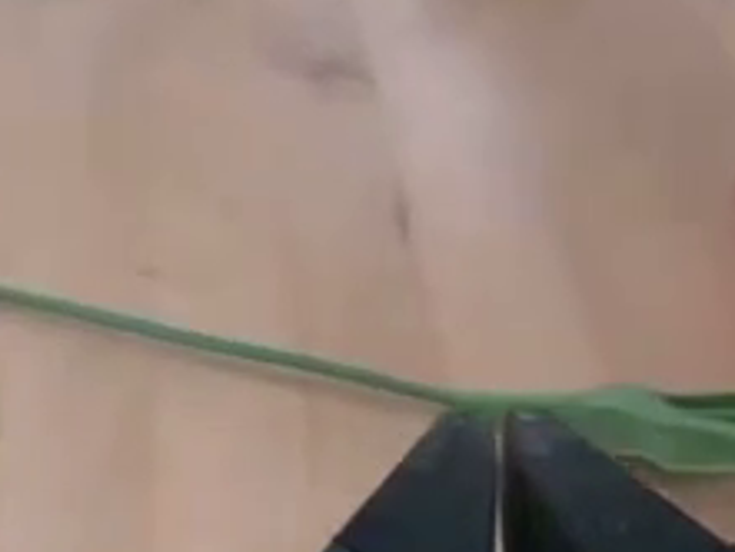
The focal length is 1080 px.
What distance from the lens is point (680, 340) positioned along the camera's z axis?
0.334 meters

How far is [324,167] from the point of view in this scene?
39.9 cm

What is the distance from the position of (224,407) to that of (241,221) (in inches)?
3.20

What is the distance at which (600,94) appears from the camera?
0.417 meters

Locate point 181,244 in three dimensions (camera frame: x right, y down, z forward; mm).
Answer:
(-64, -11, 378)

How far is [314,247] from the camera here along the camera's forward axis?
0.372m

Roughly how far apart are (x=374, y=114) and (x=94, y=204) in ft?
0.361

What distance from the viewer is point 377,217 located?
0.380 metres

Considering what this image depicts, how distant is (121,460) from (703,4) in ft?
0.999

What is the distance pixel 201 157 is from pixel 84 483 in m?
0.142

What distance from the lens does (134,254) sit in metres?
0.375

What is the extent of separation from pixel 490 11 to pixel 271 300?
0.591 ft

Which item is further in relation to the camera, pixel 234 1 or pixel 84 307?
pixel 234 1

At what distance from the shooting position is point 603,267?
0.357m

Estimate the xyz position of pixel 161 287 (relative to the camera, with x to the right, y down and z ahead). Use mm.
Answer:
(-68, 4, 363)

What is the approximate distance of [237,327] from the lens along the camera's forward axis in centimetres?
35.0

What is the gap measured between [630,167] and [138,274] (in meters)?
0.177

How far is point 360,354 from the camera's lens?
33.9cm

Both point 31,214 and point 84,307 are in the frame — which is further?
point 31,214

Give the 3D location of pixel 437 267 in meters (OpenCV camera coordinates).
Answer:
(0.023, -0.003, 0.362)

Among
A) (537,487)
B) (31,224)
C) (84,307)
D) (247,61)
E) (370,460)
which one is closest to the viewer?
(537,487)

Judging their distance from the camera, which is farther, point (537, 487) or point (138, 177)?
point (138, 177)

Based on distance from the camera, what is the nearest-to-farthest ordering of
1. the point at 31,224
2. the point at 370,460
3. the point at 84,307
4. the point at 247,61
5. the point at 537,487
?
1. the point at 537,487
2. the point at 370,460
3. the point at 84,307
4. the point at 31,224
5. the point at 247,61
